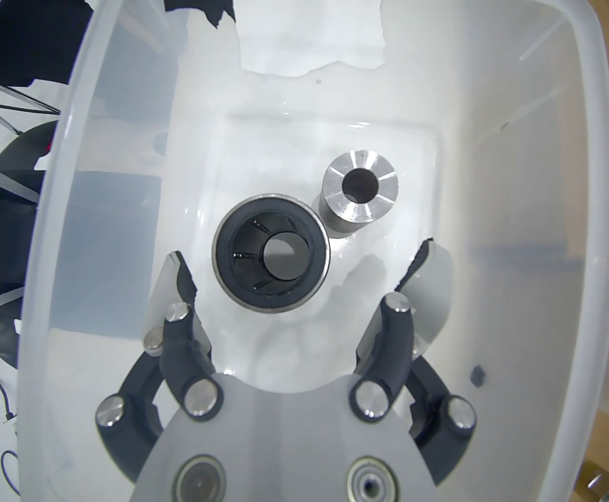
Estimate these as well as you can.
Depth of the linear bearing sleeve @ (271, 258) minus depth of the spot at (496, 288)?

6.5 cm.

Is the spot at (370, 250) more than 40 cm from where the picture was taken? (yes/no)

No.

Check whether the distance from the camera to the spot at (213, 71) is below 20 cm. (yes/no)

Yes.

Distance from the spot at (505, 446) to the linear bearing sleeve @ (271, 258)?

15.0 cm.

